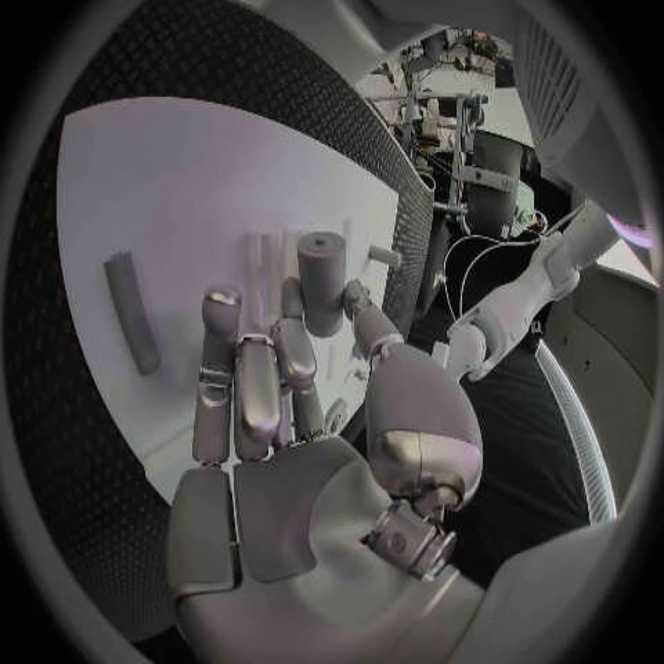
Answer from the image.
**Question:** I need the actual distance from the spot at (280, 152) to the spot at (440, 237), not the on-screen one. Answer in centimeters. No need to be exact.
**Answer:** around 151 centimeters

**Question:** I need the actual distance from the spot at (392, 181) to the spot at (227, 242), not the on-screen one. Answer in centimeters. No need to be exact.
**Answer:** around 27 centimeters

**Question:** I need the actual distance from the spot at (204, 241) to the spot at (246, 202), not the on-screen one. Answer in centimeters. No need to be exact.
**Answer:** around 3 centimeters

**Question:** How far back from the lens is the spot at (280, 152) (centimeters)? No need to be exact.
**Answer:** around 11 centimeters

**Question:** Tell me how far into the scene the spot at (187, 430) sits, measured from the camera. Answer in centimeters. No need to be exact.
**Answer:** around 11 centimeters

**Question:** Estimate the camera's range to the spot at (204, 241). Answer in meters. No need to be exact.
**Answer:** around 0.09 meters

